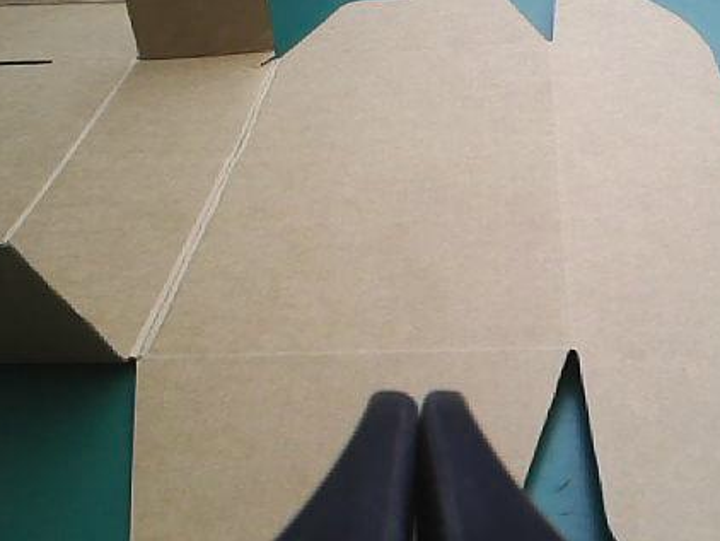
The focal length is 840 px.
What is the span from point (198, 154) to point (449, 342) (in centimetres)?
20.6

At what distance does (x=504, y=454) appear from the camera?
303 millimetres

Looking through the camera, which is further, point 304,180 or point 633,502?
point 304,180

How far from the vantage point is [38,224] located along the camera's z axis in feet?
1.452

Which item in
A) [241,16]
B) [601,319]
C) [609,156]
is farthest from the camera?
[241,16]

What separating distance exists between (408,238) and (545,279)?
0.071 meters

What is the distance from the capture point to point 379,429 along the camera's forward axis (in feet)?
0.347

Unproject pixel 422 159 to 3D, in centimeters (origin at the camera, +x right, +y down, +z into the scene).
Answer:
(3.4, -6.1, 46.0)

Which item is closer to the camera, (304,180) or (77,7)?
(304,180)

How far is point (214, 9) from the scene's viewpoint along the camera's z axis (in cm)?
54.9

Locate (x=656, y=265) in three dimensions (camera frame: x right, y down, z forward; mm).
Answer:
(133, -2, 373)

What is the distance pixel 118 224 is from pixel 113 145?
3.10 inches

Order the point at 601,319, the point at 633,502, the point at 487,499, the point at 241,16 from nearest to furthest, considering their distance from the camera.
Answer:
the point at 487,499, the point at 633,502, the point at 601,319, the point at 241,16

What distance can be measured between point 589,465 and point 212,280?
189mm

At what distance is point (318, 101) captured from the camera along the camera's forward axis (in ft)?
1.699

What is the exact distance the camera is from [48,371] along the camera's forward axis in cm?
36.5

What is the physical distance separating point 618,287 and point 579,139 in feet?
0.395

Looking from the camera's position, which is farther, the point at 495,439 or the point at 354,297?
the point at 354,297

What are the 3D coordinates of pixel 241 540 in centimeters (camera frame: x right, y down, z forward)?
(-4.0, 9.0, 29.3)

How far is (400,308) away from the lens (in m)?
0.370

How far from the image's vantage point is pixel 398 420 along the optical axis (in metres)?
0.108

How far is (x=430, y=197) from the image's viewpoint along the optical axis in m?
0.433

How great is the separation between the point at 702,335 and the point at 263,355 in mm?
180
